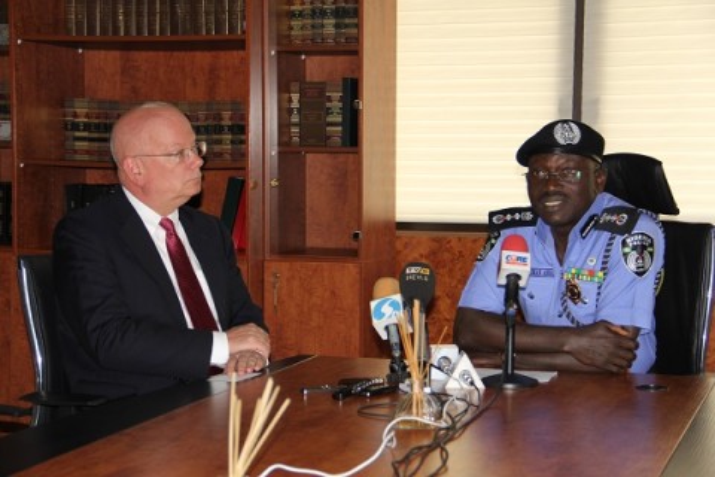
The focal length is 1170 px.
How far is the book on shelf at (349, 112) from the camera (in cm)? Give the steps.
Edges: (350, 77), (350, 146)
True span ≈ 30.0 cm
Span in the image = 146 - 77 = 69 px
Depth = focal length × true span / span in the image = 1170 × 30.0 / 69 = 508.7 cm
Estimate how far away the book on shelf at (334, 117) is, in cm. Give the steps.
Edges: (334, 82), (334, 146)
True span ≈ 28.0 cm
Span in the image = 146 - 82 = 64 px
Depth = focal length × true span / span in the image = 1170 × 28.0 / 64 = 511.9 cm
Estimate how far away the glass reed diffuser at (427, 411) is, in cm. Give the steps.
Edges: (395, 411), (442, 411)
True span ≈ 9.4 cm
Span in the image = 442 - 395 = 47 px
Depth = focal length × true span / span in the image = 1170 × 9.4 / 47 = 234.0 cm
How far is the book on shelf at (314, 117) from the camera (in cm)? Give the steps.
Edges: (311, 81), (312, 146)
True span ≈ 28.3 cm
Span in the image = √((312 - 311)² + (146 - 81)²) = 65 px
Depth = focal length × true span / span in the image = 1170 × 28.3 / 65 = 509.4 cm
